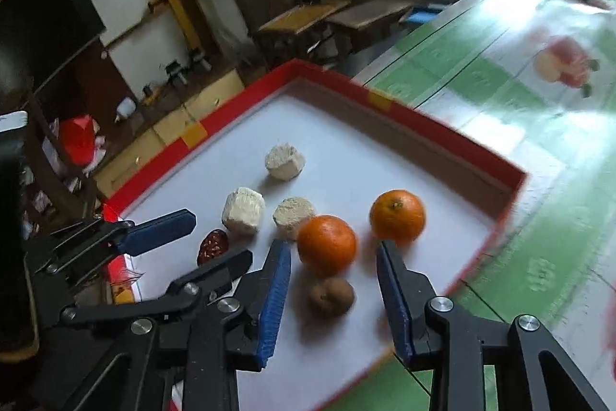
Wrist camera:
Return the name of the smaller real object: the brown round fruit at pixel (332, 295) or the orange at pixel (327, 243). -> the brown round fruit
To reach the brown round fruit at pixel (332, 295), which way would the wrinkled red date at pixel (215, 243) need to slide across the image, right or left? -> right
To get the wrinkled red date over to the orange at pixel (327, 243), would it have to go right or left in the image? -> right
